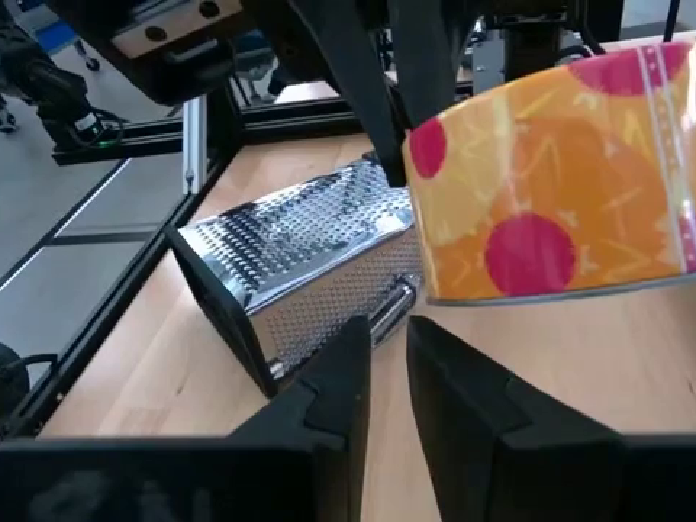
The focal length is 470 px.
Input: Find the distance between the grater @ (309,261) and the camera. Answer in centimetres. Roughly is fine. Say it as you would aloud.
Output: twenty-nine centimetres
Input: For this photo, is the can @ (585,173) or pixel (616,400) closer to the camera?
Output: the can @ (585,173)
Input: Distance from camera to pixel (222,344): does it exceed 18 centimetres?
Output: yes
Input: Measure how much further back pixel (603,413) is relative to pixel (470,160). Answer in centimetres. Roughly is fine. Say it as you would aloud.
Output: seventeen centimetres
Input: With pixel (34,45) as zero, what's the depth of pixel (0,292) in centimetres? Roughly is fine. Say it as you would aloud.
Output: one hundred twenty-six centimetres
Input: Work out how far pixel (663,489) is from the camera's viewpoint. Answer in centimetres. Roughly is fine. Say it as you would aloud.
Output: four centimetres
